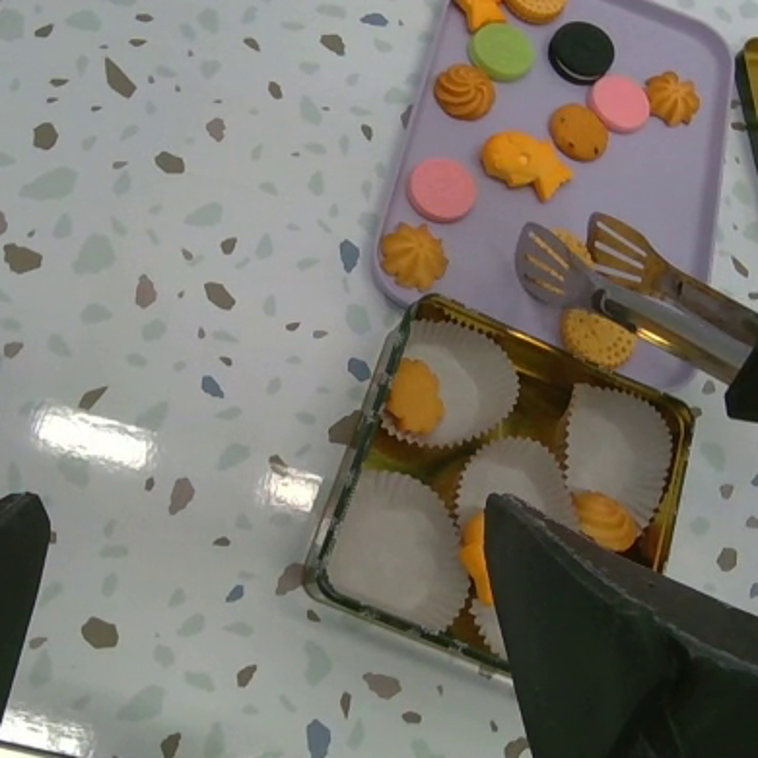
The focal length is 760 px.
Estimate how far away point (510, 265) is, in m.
0.481
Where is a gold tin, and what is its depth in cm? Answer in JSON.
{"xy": [549, 372], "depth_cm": 43.2}
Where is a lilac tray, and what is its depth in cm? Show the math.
Pixel: (655, 177)
Opposite edges: (414, 112), (718, 201)
Apparent span = √((718 - 414)² + (201 - 112)²) = 317 px
Real span ≈ 22.2 cm
Distance = focal length · real span / apparent span = 760 · 22.2 / 317 = 53.2 cm
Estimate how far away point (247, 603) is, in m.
0.396
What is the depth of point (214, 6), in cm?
50.2
